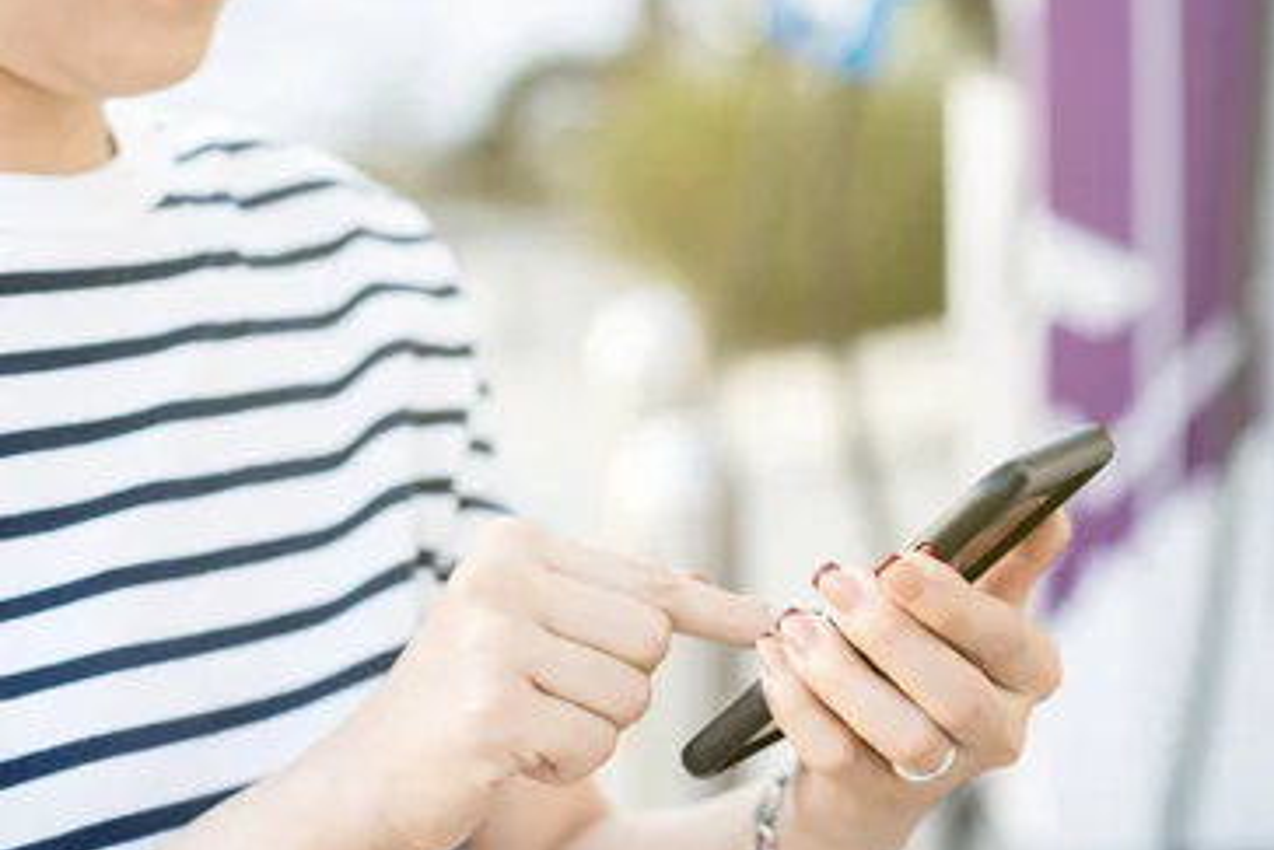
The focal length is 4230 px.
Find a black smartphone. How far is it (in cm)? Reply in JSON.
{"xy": [946, 543], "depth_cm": 118.3}
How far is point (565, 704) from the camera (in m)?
1.221
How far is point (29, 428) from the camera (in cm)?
133.3
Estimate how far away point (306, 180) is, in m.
1.469
